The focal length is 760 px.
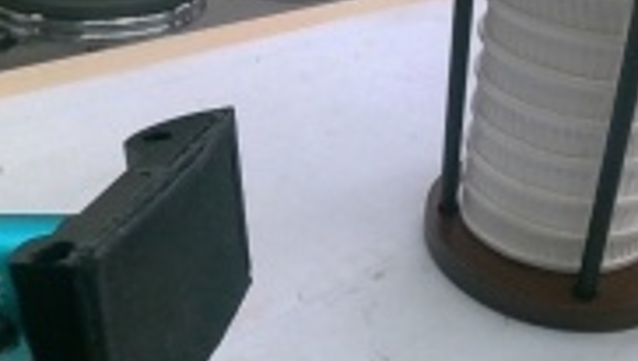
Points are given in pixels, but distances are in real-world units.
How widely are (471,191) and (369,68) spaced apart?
17.5cm

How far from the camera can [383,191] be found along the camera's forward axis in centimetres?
32.3

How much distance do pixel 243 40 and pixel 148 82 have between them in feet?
0.236

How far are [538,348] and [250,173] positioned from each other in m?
0.146

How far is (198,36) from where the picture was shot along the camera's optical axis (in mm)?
464

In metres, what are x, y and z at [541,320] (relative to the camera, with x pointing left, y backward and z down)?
(-0.075, -0.249, 0.047)

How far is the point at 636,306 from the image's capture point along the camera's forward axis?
244mm

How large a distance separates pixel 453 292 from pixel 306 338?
0.055m

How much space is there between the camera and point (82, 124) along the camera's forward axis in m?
0.369

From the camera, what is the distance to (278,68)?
0.428 m

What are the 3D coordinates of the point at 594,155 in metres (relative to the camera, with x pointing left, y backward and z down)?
(-0.087, -0.230, -0.008)

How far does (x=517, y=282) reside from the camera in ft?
0.835

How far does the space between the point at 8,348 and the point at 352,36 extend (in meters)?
0.408

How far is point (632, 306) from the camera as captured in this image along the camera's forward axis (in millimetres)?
244

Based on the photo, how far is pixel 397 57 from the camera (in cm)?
44.6

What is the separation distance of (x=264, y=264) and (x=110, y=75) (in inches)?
7.07

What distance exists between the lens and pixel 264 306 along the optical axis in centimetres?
26.1

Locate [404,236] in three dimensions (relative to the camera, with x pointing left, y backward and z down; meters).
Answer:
(-0.034, -0.295, 0.022)
